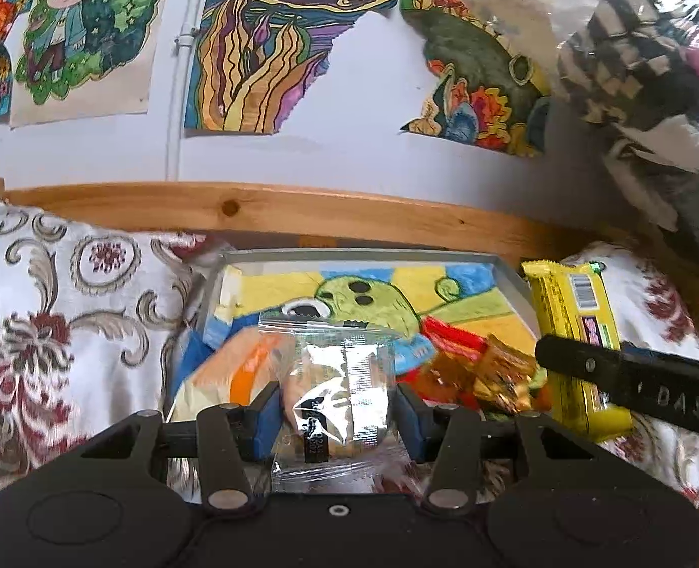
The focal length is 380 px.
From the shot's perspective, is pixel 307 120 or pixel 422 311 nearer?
pixel 422 311

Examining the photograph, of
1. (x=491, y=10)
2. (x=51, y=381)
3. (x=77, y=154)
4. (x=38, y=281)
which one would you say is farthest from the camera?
(x=77, y=154)

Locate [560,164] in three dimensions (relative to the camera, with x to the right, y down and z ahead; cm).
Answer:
(34.6, -19.9, 52.5)

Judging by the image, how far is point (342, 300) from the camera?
0.411m

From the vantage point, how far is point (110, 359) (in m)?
0.239

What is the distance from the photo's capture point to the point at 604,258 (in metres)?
0.397

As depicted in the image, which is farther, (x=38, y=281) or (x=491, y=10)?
(x=491, y=10)

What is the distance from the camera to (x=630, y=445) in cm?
25.8

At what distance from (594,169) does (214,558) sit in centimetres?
70.9

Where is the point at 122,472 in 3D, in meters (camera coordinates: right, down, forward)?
(-0.045, 0.037, 0.058)

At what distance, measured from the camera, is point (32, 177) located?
39.9cm

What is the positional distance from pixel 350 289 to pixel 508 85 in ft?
1.272

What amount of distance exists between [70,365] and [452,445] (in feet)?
0.844

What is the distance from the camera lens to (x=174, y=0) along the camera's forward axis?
0.359 meters

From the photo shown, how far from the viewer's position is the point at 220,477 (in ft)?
0.207

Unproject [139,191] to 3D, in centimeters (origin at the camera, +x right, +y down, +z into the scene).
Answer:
(-24.7, -11.3, 38.7)

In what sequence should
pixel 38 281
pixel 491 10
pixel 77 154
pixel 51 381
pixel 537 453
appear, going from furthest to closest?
1. pixel 77 154
2. pixel 491 10
3. pixel 38 281
4. pixel 51 381
5. pixel 537 453

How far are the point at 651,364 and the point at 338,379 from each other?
0.119 m

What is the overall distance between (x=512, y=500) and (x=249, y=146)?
0.483 metres

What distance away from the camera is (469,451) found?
0.075m

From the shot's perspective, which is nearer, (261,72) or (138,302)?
(138,302)

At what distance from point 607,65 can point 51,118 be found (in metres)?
0.695

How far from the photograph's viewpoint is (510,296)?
43.4 centimetres
